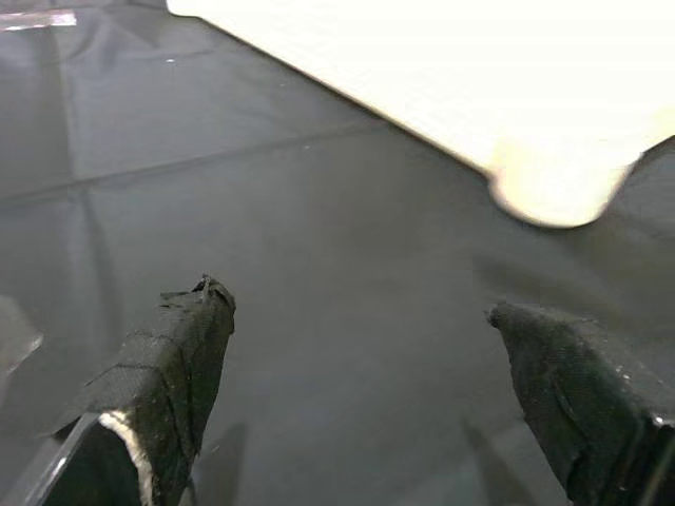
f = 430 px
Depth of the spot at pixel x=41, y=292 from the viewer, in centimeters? 18.4
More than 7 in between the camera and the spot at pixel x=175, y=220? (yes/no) Yes.
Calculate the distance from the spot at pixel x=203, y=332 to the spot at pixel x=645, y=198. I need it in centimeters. 28.0
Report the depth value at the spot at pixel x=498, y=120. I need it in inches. 10.1
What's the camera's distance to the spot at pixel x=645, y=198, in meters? 0.261
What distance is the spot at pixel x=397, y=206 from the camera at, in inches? 9.6
